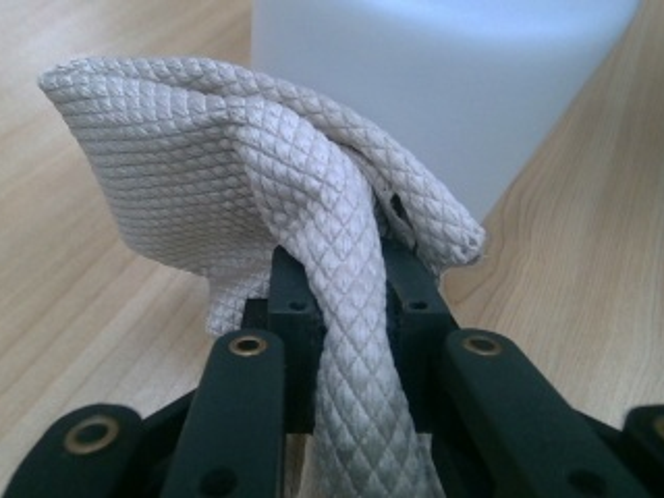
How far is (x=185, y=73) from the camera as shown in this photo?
0.296 ft

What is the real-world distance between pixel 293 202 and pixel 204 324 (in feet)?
0.309

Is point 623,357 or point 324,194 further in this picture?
point 623,357

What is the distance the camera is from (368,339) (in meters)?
0.078

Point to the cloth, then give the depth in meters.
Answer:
(268,177), 0.087 meters

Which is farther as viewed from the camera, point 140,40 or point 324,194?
point 140,40

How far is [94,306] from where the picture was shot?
0.161 meters

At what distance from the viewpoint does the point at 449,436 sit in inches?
2.87

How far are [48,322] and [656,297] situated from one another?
0.820 feet

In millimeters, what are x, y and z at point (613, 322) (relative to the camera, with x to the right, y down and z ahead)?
(116, 31, 197)

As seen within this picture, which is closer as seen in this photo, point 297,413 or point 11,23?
point 297,413

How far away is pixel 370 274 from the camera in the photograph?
8.4 centimetres

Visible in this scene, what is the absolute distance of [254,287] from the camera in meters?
0.120

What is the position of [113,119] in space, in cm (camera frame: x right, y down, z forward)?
(-4.4, -2.6, 8.7)

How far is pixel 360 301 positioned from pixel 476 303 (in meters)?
0.123

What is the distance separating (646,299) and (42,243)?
0.255 m

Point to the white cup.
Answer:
(445, 84)

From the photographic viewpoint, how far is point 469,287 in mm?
194

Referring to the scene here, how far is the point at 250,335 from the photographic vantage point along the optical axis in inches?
2.93
